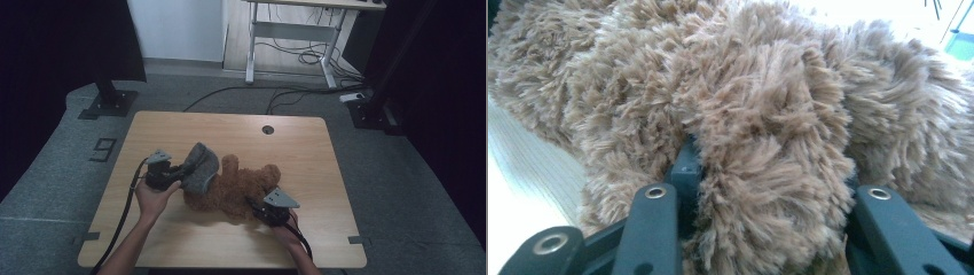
### Please tell me the depth of the plush at (763,189) as seen from the camera.
[1] 3 cm [2] 2 cm [3] 7 cm [4] 1 cm
3

### What depth does the camera see point (568,54) at?
[1] 11 cm [2] 16 cm
1

### Say how far the plush at (763,189) is from point (882,47).
[1] 3 cm [2] 6 cm [3] 4 cm
2

### What depth would a depth sensor at the camera report for point (649,192)?
[1] 7 cm [2] 11 cm [3] 5 cm [4] 3 cm
1

### What's the z-distance of point (949,127) from the camera?
[1] 8 cm [2] 4 cm
1

### Point (906,132) — depth?
[1] 4 cm [2] 14 cm [3] 8 cm
3

### If I'm looking through this camera, how far away is point (750,91)?
[1] 5 cm [2] 4 cm [3] 7 cm [4] 3 cm
3

### How far does the camera sit from point (882,47)?
[1] 8 cm [2] 6 cm
1

